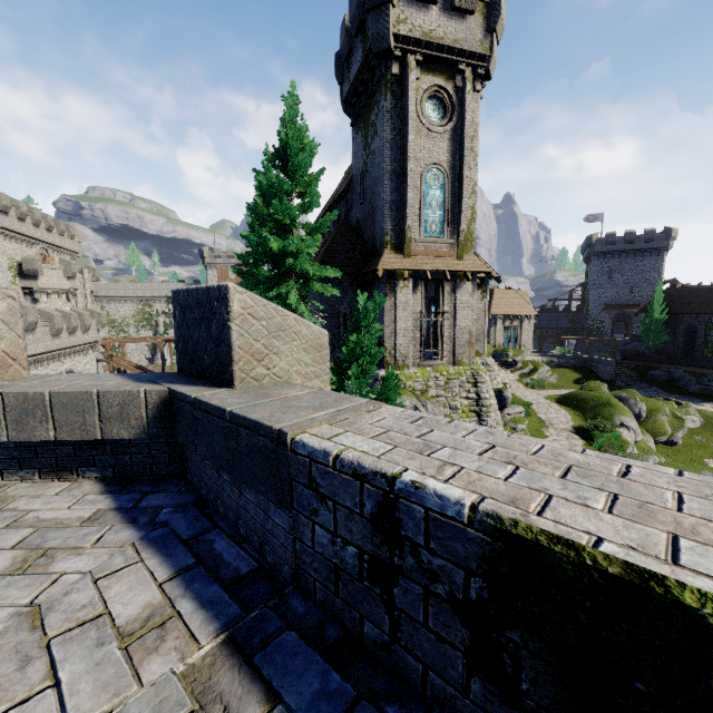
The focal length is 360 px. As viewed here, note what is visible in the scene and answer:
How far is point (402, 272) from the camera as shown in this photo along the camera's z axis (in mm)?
19719

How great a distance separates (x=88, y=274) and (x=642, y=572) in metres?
60.9

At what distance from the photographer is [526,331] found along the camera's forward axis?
44.8m

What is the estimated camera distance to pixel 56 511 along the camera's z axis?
321 cm

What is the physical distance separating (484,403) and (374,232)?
12021 mm

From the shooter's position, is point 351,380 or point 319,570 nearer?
point 319,570

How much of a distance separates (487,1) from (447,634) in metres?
27.1

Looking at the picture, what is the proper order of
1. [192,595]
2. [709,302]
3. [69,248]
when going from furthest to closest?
[69,248], [709,302], [192,595]

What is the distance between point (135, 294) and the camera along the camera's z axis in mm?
69625

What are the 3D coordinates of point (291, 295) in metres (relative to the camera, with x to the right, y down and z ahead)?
(-2.90, -2.70, 15.86)

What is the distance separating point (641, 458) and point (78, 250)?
70166 mm

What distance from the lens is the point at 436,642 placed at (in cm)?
157

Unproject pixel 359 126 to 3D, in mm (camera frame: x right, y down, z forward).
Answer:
(176, -14550, 22547)

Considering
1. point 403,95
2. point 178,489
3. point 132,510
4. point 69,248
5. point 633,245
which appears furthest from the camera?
point 633,245

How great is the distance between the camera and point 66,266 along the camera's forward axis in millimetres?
42281

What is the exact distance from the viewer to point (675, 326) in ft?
140

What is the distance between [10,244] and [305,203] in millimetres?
41761

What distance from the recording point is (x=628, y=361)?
43656mm

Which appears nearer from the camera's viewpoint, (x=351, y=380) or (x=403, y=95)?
(x=351, y=380)

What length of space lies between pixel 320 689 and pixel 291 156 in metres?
17.4

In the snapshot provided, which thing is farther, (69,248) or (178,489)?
(69,248)

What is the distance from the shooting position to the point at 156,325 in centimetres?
7175

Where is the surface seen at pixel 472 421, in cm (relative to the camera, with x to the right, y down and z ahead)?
(696, 390, 2133)
